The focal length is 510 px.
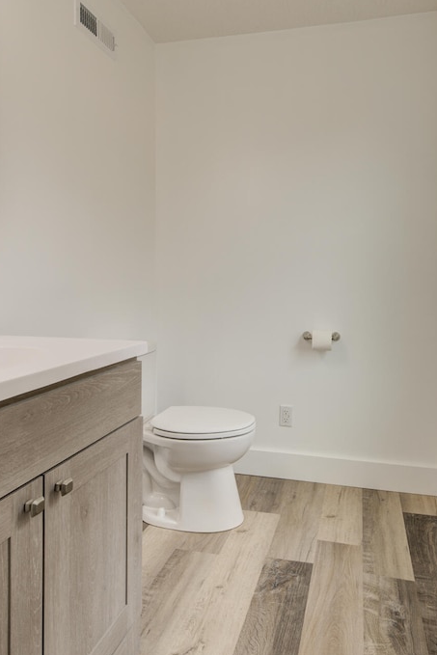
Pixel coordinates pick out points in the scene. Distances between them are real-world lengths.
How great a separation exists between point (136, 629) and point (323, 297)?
5.37 ft

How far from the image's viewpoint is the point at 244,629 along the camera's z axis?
1.54m

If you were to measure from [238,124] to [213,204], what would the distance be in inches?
16.8

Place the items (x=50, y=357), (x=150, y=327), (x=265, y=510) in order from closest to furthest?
(x=50, y=357) → (x=265, y=510) → (x=150, y=327)

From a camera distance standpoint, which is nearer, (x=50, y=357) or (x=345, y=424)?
(x=50, y=357)

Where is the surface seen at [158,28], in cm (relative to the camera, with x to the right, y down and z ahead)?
(-30, -150, 247)

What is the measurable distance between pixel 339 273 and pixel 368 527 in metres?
1.13

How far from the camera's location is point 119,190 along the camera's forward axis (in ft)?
7.59

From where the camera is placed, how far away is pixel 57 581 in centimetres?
100

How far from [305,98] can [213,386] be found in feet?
5.05

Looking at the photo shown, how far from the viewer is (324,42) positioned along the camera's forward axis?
2398mm

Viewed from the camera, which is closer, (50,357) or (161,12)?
(50,357)

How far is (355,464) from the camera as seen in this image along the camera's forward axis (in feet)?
8.28

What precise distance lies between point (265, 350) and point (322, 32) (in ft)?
5.30

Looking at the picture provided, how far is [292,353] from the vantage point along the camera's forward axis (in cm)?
260

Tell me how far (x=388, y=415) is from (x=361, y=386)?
0.19m

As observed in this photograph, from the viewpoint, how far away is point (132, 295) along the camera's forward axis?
250 centimetres

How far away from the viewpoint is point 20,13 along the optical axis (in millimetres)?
1607

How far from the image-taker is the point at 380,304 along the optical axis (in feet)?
7.99

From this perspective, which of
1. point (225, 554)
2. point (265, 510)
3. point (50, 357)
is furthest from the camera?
point (265, 510)

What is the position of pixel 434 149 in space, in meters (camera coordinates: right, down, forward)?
(1.02, -0.84, 2.29)

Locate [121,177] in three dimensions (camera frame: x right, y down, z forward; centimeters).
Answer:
(-44, -69, 233)
